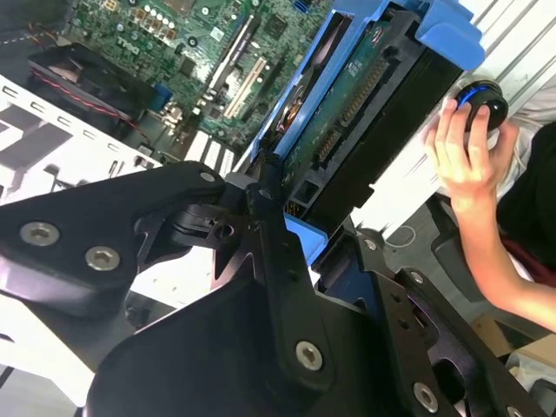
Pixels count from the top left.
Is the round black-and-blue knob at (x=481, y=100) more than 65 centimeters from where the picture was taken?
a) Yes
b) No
b
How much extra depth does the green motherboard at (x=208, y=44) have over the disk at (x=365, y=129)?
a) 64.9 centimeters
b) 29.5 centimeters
b
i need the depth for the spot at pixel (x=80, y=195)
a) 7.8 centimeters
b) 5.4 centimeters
a
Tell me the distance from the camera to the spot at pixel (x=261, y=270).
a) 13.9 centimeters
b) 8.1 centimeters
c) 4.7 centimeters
b
